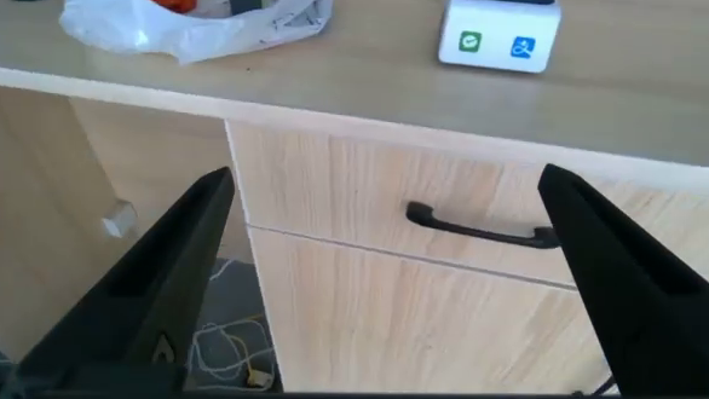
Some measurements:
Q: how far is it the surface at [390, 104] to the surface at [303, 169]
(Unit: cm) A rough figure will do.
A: 9 cm
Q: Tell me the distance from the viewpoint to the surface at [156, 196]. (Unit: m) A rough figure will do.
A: 1.12 m
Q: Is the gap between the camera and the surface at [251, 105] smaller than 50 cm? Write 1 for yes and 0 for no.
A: 1
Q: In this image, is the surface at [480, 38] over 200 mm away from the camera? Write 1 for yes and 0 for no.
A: 1
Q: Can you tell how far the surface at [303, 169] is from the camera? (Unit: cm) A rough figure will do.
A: 32 cm
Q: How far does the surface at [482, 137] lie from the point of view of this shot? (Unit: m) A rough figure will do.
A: 0.27 m
